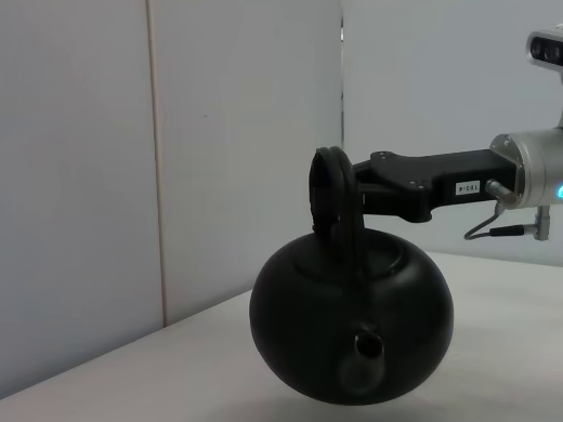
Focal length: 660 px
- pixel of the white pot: No white pot in this image.
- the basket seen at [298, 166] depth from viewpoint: Basket not visible.
- pot in frame: Y.
